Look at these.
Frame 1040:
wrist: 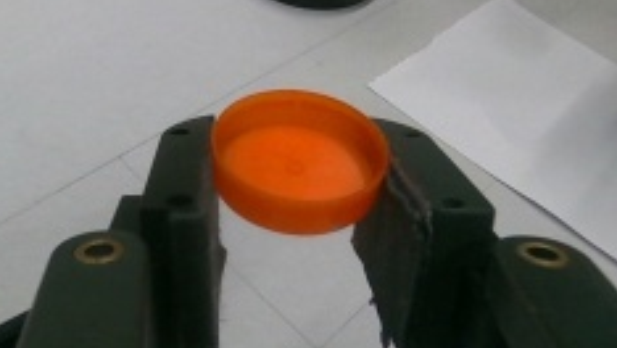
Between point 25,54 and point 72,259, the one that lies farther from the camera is point 25,54.
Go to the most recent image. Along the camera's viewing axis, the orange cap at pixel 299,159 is 0.107 m out.
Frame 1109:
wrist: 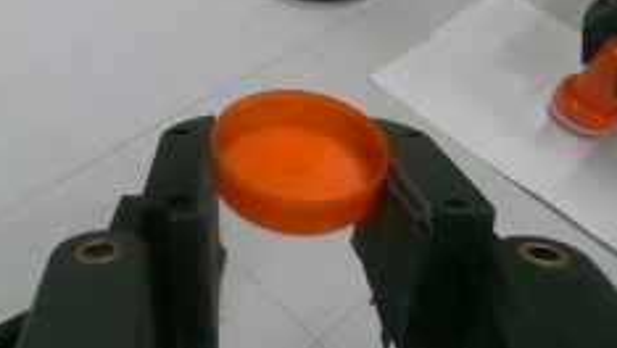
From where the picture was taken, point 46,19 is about 0.225 m away.
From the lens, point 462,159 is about 0.215 m away.
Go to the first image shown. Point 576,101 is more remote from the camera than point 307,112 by 0.144 m.
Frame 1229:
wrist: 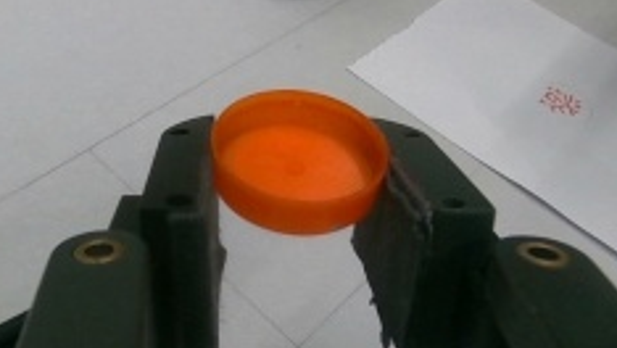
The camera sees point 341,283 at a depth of 0.167 m.
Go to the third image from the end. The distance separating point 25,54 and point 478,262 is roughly 0.195 m.
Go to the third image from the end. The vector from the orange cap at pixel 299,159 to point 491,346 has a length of 0.047 m.
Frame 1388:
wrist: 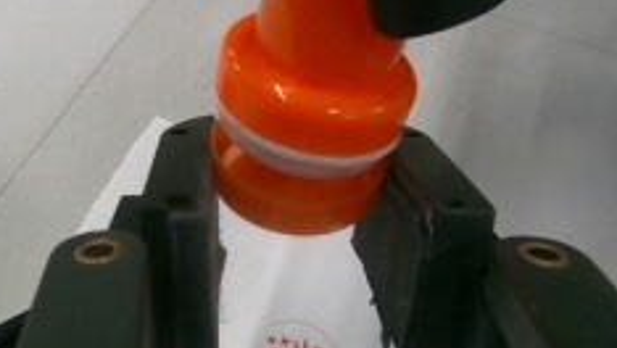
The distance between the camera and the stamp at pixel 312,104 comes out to 0.071 m.
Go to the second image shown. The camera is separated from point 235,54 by 0.232 m.
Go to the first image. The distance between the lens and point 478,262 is 0.087 m.
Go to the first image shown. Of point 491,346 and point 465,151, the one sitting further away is point 465,151.
